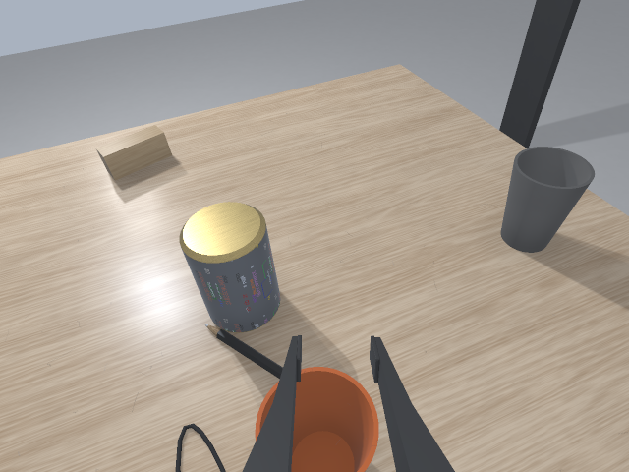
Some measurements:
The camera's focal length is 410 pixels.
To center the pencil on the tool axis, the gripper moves 7.1 centimeters left and 12.0 centimeters down.
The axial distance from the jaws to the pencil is 16.4 centimeters.
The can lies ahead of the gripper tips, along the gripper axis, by 14.9 centimeters.
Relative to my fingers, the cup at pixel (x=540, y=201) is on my right.
